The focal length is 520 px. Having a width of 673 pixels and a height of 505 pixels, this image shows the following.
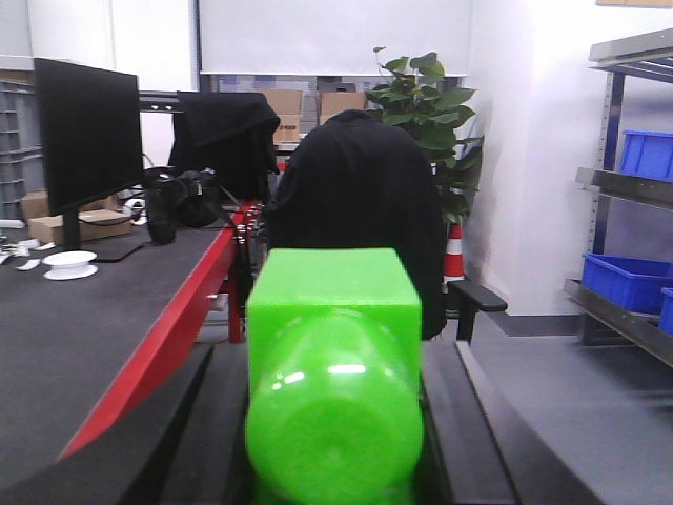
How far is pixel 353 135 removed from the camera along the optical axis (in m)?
1.63

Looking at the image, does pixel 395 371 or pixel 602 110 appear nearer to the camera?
pixel 395 371

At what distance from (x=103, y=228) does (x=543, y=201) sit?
1.94m

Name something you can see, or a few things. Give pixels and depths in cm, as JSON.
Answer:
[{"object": "conveyor", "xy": [85, 337], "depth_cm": 89.9}, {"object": "green block", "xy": [334, 317], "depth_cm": 9.0}]

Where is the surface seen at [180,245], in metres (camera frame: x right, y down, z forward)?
(-0.391, 0.045, 1.430)

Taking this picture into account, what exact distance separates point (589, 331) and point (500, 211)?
2.321 feet

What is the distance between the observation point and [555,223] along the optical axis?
8.223 feet

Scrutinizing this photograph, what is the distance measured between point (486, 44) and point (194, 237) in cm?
211.5

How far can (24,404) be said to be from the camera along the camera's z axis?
69.3 cm

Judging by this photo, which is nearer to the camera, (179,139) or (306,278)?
(306,278)

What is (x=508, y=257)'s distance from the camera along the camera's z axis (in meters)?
2.61

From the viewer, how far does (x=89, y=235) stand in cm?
147.3

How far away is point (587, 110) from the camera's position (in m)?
2.41

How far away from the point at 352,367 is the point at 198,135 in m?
1.93

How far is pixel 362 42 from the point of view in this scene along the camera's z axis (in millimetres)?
3092

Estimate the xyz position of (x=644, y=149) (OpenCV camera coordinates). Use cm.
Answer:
(118.2, -29.3, 195.7)

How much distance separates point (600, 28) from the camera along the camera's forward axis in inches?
92.53
